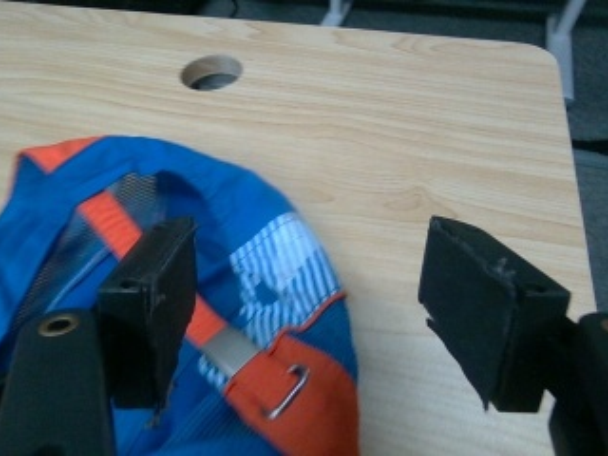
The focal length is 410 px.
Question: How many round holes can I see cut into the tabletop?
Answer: Just one.

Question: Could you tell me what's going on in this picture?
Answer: A blue fabric item with orange trim, mesh and a striped patch lies on a pale wood-grain tabletop. Black gripper parts reach in from the lower left and lower right, and the floor beyond the table is dark.

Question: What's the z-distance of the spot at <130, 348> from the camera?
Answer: 69 mm.

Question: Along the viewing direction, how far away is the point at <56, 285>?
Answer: 183 mm.

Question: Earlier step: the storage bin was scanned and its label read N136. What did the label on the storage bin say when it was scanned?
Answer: The storage bin's label read N136.

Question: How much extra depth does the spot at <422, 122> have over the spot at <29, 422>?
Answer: 232 mm.

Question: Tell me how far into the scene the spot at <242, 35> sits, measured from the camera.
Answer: 354 mm.

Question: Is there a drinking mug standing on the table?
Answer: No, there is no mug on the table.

